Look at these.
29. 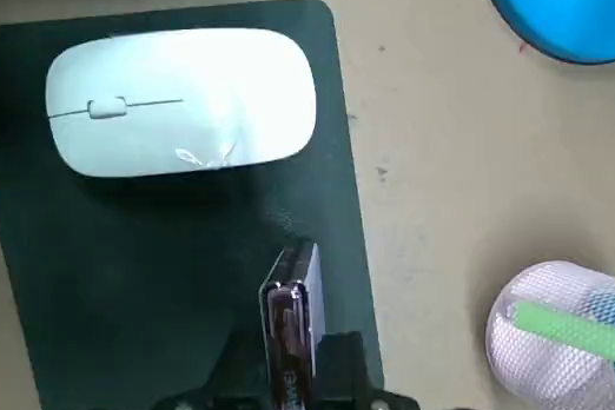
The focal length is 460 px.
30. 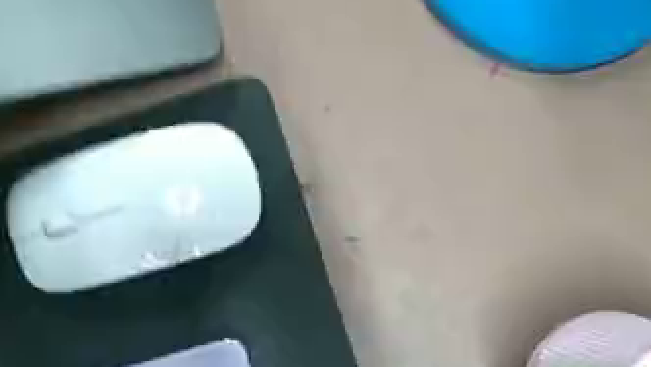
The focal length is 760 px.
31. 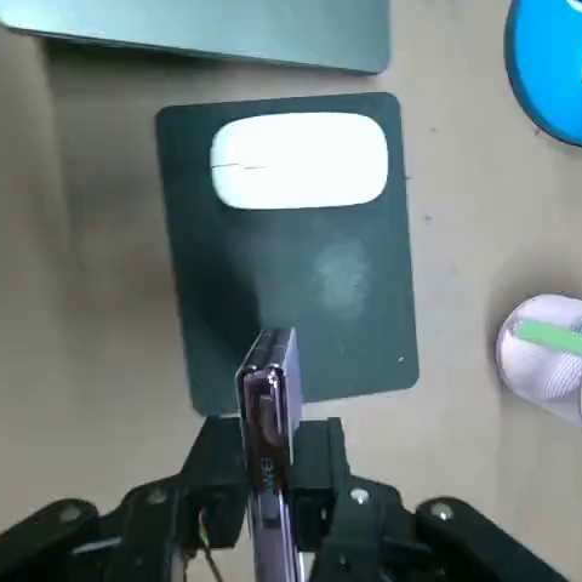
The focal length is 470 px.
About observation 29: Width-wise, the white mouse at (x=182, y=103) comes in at 57 mm.
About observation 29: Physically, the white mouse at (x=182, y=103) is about 112 mm in length.
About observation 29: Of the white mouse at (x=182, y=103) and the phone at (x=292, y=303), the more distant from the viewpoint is the white mouse.
